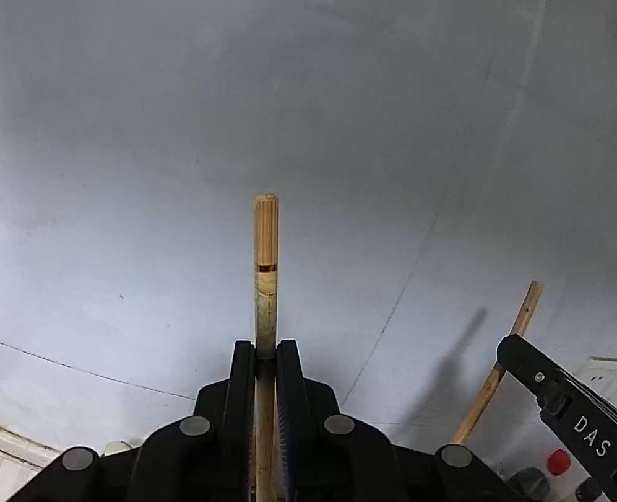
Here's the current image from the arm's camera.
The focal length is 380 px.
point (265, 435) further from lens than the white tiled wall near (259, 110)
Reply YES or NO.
NO
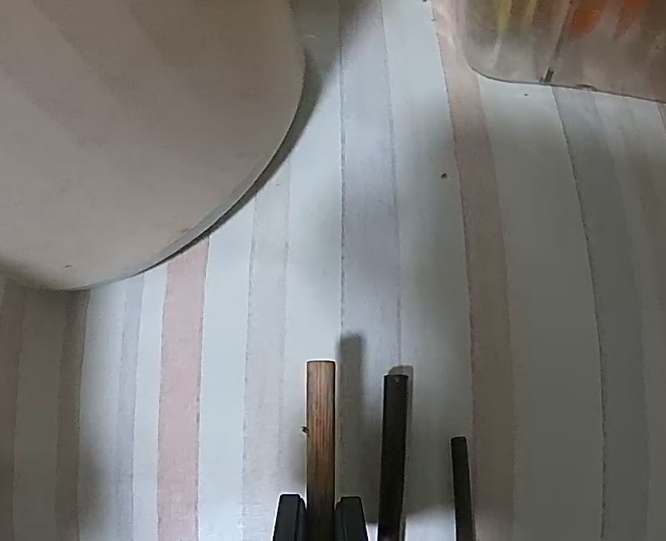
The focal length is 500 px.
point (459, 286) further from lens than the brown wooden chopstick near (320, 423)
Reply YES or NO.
YES
